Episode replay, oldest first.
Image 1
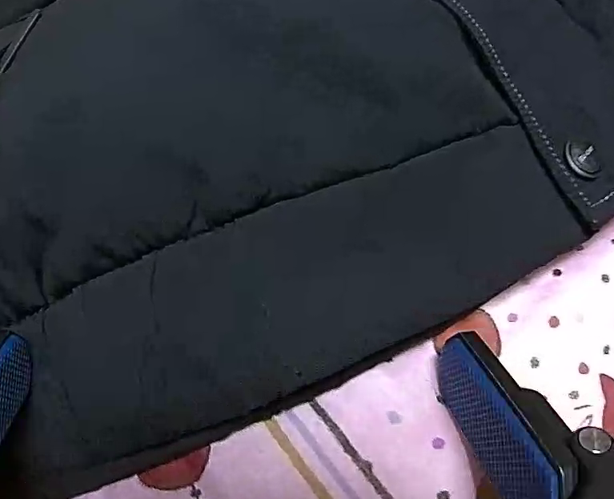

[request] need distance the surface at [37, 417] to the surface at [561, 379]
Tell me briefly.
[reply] About 12.3 cm apart.
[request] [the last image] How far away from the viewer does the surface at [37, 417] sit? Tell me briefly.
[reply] 9.8 cm from the camera.
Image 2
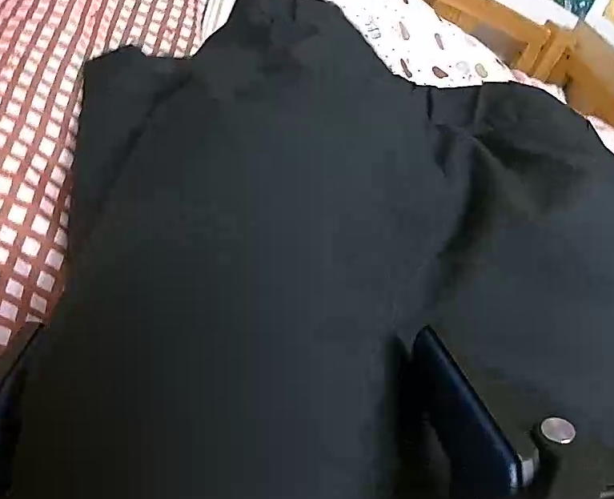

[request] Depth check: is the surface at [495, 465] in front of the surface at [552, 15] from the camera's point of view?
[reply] Yep.
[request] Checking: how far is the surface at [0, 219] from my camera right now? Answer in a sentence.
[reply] The depth is 14.2 cm.
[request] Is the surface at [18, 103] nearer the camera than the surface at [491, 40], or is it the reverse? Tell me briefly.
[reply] The surface at [18, 103], I think.
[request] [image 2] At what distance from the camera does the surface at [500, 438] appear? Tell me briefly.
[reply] Roughly 7.6 cm.
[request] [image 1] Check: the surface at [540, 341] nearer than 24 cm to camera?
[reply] Yep.
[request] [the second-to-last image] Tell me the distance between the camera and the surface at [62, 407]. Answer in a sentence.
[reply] I'd say 9.9 cm.
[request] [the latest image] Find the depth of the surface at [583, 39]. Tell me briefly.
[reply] 98.9 cm or so.
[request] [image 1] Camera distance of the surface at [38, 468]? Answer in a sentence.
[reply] The surface at [38, 468] sits about 9.5 cm away.
